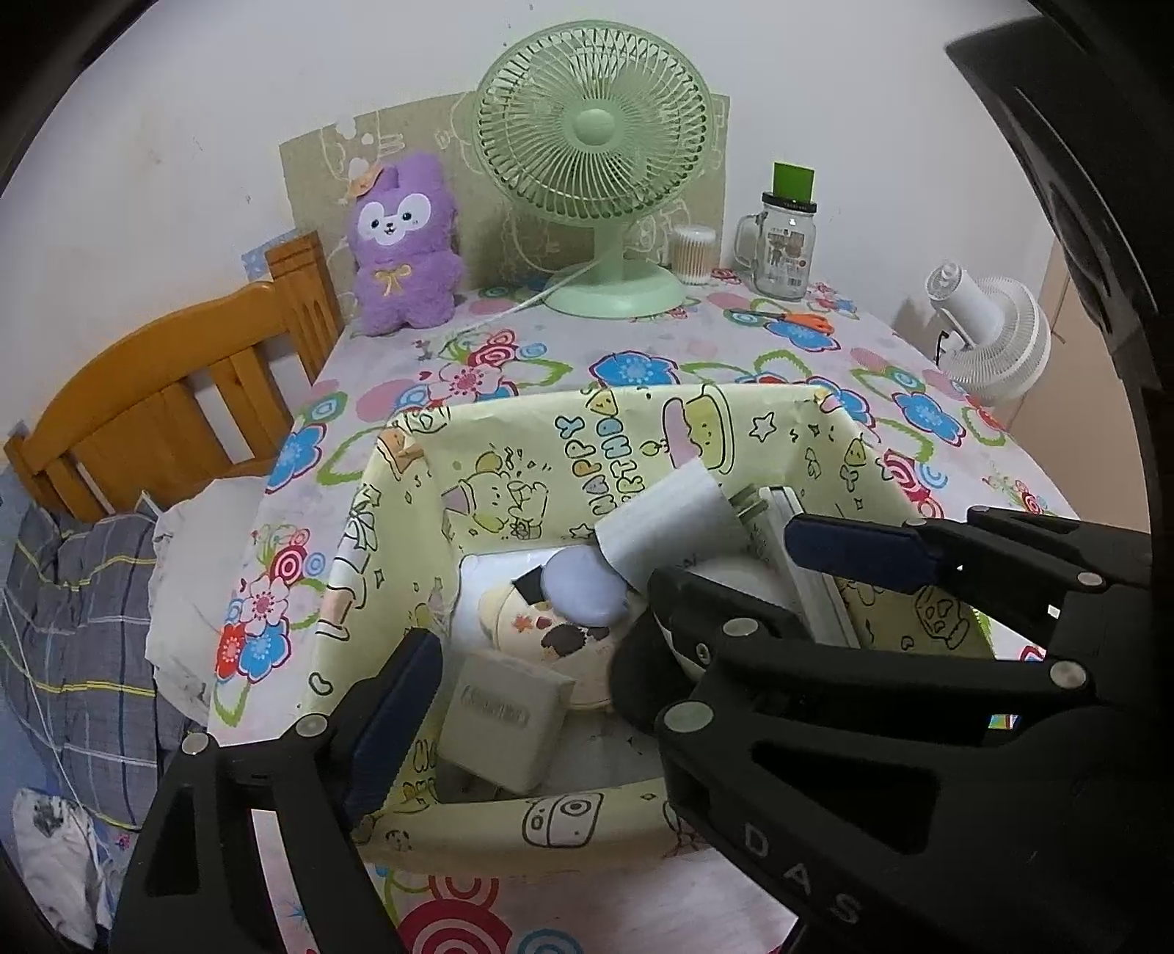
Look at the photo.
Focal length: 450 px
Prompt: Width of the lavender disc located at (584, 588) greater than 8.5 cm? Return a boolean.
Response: False

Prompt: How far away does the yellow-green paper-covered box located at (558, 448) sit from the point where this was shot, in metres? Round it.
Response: 0.19 m.

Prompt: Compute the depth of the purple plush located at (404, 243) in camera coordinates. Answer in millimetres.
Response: 402 mm.

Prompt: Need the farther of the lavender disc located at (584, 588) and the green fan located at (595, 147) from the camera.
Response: The green fan.

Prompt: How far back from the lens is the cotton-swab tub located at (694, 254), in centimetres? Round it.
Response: 51 cm.

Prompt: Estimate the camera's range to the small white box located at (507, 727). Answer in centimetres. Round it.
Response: 15 cm.

